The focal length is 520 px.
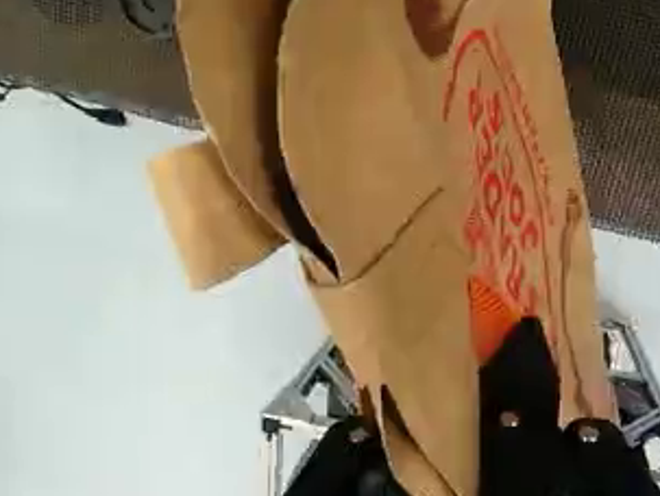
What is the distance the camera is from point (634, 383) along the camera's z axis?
75.1cm

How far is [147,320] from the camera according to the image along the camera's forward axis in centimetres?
145.8

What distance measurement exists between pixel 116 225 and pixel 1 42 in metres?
0.856

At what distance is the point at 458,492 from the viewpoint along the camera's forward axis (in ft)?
0.378

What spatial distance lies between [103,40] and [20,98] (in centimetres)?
97.9

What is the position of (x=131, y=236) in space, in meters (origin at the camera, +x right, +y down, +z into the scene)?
(-0.449, -0.035, 1.397)

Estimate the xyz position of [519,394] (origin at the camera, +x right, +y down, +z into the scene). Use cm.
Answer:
(5.1, 4.0, 13.7)

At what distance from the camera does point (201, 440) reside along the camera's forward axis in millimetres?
1523

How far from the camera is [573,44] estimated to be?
0.391 meters

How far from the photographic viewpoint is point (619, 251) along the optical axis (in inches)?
39.99

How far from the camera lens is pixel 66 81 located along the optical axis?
0.563 metres

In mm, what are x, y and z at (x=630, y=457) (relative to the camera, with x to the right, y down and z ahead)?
(67, 48, 108)

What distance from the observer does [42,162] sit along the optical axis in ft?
4.621

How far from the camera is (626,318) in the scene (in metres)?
1.049

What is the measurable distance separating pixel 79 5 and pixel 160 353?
3.523 ft
